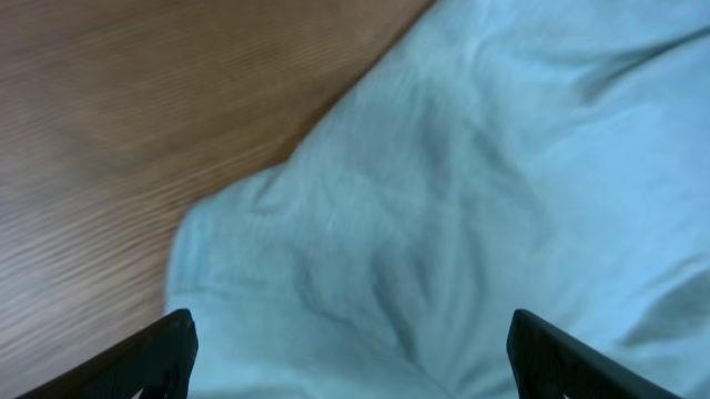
**Question:** Estimate depth: the spot at 72,317.
**Answer:** 149mm

**Question:** Estimate depth: the spot at 523,325.
**Answer:** 88mm

**Question:** Estimate depth: the spot at 316,172.
**Answer:** 186mm

**Question:** Estimate depth: the spot at 365,70.
**Answer:** 197mm

